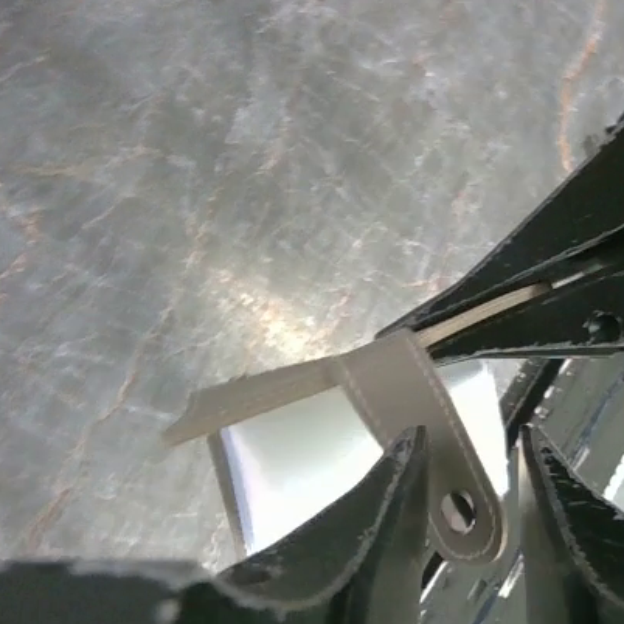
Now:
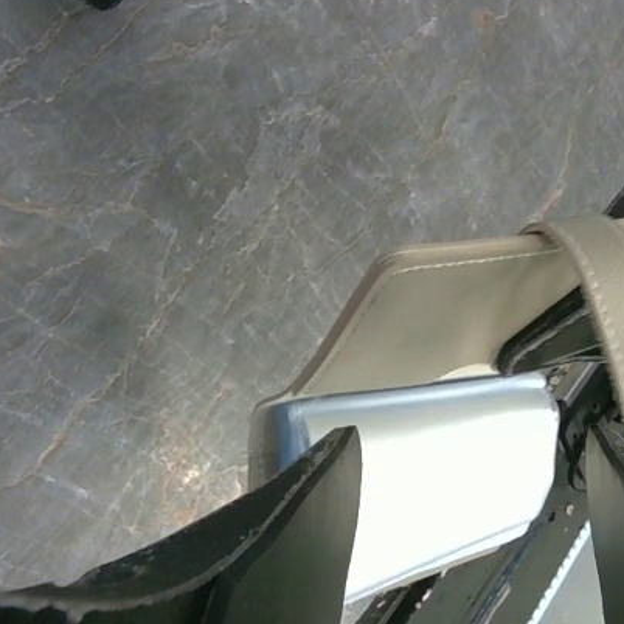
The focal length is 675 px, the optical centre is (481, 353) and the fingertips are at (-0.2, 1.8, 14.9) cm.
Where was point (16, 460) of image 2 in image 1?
[101, 397]
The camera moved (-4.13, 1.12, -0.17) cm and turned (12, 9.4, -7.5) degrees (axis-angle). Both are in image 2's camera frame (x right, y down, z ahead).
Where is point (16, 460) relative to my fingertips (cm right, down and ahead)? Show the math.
Same point in image 1: (101, 397)
Lens distortion: small
Corrected for the turn = (101, 397) rotated by (-12, -9.4, 7.5) degrees = (-90, 491)
Parallax in x = -90 - 16 = -106 px
Pixels from centre = -90 - 481 = -571 px
Depth = (focal length · move right - pixels from centre · move ahead) / parallax = (675 · (-4.13) - (-571) · (-0.17)) / (-106) = (-2787.75 - 97.07) / (-106) = -2884.82 / (-106) = 27.2 cm
Right of the camera ≈ -19.0 cm
Down from the camera ≈ 4.4 cm
Offset = (right, down, depth) - fingertips = (-19.0, 4.4, 27.2) - (-0.2, 1.8, 14.9) = (-18.8, 2.6, 12.3) cm
If I closed now, would that point be between the fingertips? no
